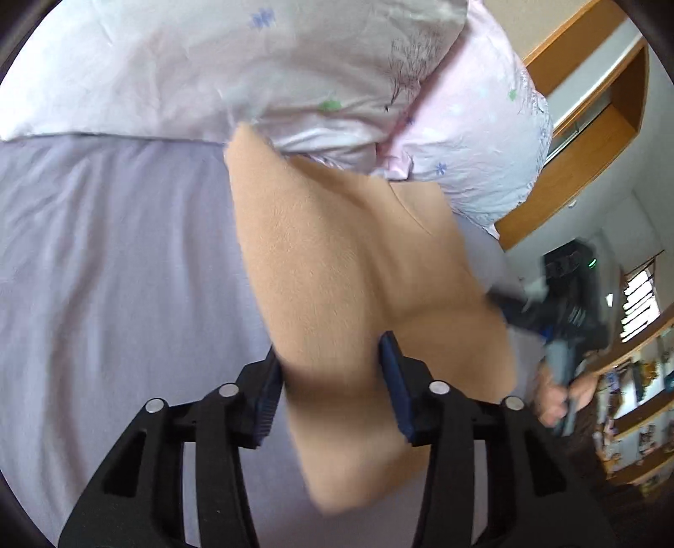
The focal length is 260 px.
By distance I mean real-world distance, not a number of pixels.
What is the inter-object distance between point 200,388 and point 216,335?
0.089 feet

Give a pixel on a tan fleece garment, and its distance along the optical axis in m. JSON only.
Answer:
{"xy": [337, 270], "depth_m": 0.122}

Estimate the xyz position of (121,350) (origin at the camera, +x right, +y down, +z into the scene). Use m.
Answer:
(-0.089, 0.032, 0.080)

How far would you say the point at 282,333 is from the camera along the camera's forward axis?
0.356 ft

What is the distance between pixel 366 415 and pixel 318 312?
52mm

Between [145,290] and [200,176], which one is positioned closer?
[145,290]

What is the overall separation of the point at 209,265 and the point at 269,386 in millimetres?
77

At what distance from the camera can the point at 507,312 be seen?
0.750ft

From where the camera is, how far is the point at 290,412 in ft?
0.34

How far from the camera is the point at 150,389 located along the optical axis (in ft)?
0.26

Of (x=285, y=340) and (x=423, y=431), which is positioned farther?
(x=285, y=340)

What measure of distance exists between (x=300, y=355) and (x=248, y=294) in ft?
0.16

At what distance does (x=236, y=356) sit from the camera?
0.11 meters

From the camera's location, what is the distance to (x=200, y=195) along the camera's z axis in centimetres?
15.4

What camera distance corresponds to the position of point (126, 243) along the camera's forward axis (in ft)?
0.34

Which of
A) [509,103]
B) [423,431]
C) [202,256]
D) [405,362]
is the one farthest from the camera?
[509,103]

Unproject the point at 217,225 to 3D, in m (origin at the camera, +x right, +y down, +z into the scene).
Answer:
(-0.070, -0.030, 0.146)

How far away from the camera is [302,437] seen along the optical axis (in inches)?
3.98

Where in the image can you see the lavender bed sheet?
[118,261]
